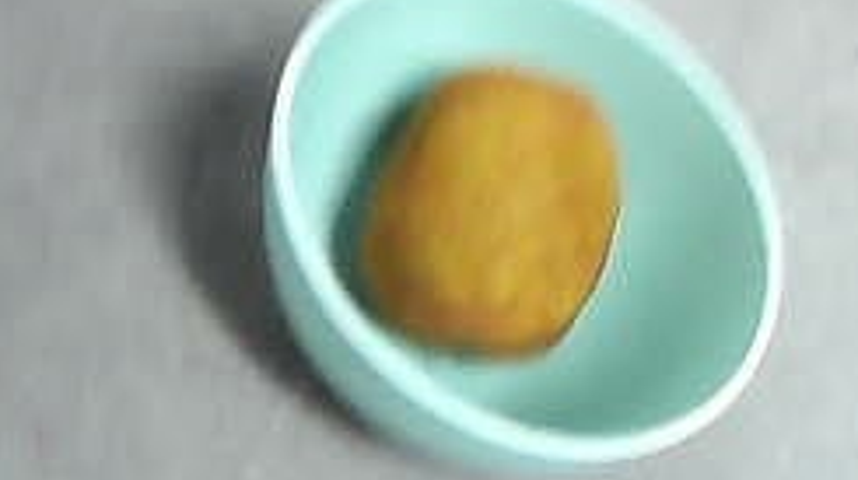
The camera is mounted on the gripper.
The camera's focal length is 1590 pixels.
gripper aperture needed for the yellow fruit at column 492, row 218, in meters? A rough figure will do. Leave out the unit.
0.05
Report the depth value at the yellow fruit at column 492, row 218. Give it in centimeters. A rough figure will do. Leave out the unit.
35
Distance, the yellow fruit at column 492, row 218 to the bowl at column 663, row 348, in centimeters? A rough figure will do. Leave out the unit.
5
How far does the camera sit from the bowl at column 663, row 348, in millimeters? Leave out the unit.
375
